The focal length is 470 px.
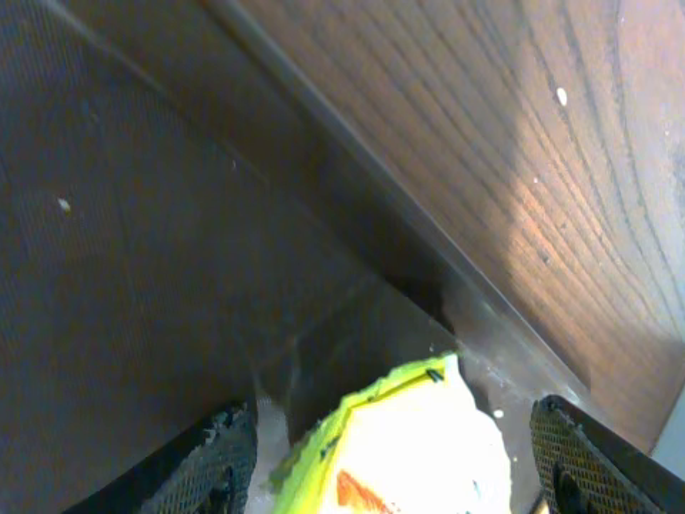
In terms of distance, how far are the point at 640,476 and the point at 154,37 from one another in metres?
0.095

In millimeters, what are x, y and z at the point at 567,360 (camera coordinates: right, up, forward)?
(93, -43, 182)

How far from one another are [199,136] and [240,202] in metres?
0.014

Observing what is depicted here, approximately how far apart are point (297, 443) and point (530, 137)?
0.105m

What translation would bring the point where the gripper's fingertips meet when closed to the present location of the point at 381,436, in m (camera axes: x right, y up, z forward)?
(0.000, -0.007, 0.011)

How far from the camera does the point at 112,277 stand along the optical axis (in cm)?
8.1

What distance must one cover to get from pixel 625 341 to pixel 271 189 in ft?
0.653

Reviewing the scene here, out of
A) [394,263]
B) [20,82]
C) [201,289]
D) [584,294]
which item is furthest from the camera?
[584,294]

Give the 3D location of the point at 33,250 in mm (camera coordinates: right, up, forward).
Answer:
(-46, 1, 74)

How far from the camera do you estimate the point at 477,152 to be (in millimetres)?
122

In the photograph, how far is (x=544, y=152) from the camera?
137 millimetres

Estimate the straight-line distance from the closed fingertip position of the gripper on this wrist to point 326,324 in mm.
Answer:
25

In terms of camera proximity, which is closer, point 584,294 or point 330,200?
point 330,200

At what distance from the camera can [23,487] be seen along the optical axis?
0.082 metres

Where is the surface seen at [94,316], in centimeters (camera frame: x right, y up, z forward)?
(-4.1, -1.0, 8.1)

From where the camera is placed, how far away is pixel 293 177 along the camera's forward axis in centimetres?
9.3

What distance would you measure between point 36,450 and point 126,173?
48 millimetres

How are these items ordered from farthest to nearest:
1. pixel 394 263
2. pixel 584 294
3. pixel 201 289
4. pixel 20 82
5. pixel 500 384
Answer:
1. pixel 584 294
2. pixel 500 384
3. pixel 394 263
4. pixel 201 289
5. pixel 20 82

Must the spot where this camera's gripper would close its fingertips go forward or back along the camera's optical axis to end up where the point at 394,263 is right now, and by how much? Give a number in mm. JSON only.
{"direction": "forward", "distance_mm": 19}

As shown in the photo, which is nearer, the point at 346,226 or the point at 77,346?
the point at 77,346

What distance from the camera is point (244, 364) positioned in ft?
0.324

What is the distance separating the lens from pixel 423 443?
113mm

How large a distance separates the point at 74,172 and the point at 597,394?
22.5 centimetres

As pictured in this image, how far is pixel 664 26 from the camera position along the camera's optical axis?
15.8 cm

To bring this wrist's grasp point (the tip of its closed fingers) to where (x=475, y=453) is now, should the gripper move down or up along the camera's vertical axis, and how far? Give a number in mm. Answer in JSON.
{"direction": "down", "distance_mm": 21}

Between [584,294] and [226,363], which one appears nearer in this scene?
[226,363]

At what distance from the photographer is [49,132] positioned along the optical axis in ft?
0.234
